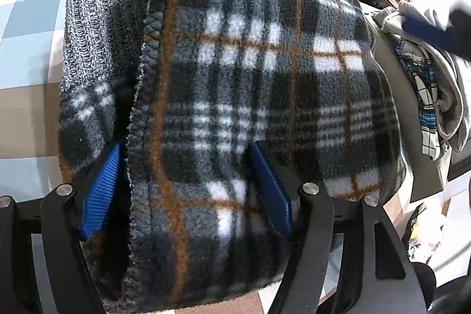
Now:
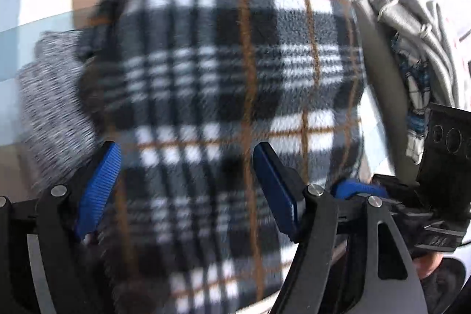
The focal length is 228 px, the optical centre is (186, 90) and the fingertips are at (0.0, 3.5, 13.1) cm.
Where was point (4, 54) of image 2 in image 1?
[43, 14]
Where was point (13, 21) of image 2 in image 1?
out of view
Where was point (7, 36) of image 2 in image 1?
[48, 1]
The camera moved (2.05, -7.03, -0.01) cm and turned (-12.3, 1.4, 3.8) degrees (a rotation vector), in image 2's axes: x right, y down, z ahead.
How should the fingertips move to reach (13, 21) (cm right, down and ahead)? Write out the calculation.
In image 1: out of view, so can't triangulate
Depth by eye ≈ 17.8 cm
Right of the camera ≈ -17.9 cm
Down from the camera ≈ -7.2 cm
From the fingertips = (right, down, depth) - fingertips = (-17.9, -7.2, 17.8) - (0.0, 3.5, 13.1) = (-17.9, -10.7, 4.7) cm
If I closed now, would that point be between the fingertips? no
